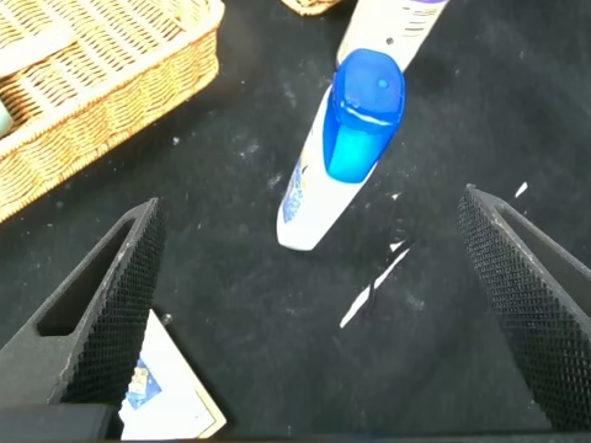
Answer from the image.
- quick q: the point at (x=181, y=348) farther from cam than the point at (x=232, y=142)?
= nope
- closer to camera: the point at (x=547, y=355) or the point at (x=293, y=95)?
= point at (x=547, y=355)
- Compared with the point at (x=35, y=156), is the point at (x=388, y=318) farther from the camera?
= yep
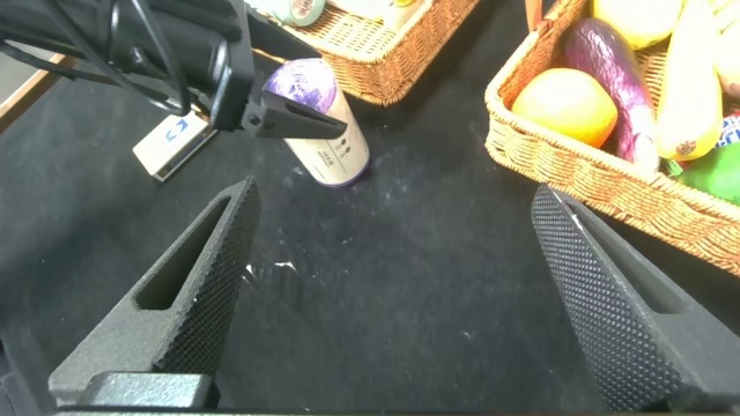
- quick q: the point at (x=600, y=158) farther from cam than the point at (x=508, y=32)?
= nope
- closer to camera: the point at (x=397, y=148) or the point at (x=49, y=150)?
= point at (x=397, y=148)
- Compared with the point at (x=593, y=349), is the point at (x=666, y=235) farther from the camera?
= yep
